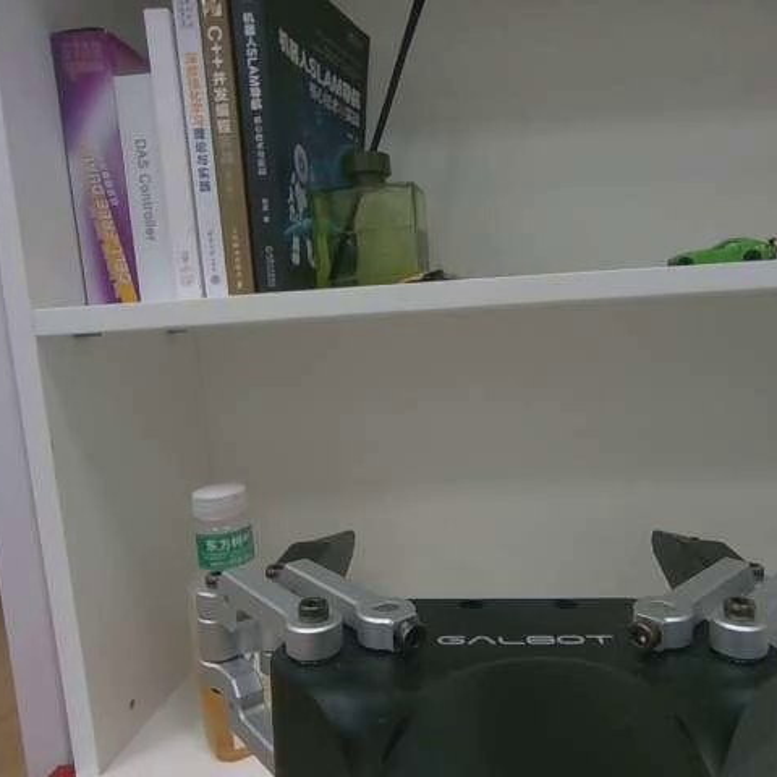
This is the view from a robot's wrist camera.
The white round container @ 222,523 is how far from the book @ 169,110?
306 mm

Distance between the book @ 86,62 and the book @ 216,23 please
103 mm

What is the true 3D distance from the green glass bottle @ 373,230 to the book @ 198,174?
137 mm

